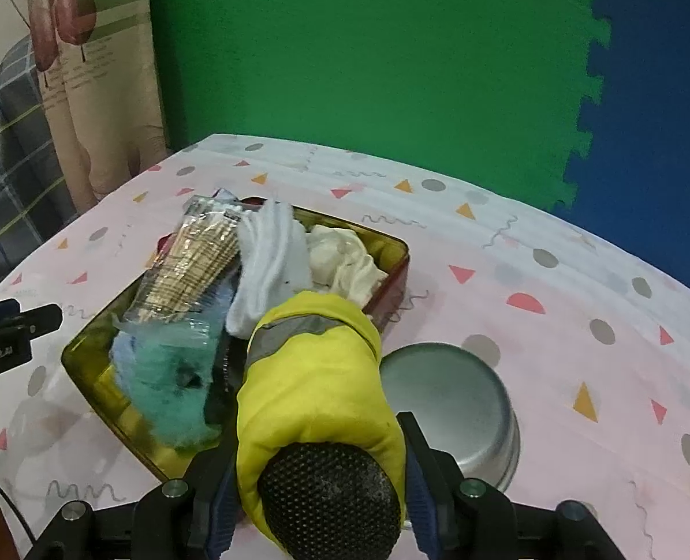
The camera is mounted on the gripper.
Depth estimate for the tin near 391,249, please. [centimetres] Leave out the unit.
28.6
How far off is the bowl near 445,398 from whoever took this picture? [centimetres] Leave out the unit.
18.4
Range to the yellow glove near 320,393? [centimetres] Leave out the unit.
8.7
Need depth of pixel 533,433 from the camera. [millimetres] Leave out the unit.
204
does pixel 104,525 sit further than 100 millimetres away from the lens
No.
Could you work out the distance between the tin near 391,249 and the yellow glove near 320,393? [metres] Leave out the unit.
0.210
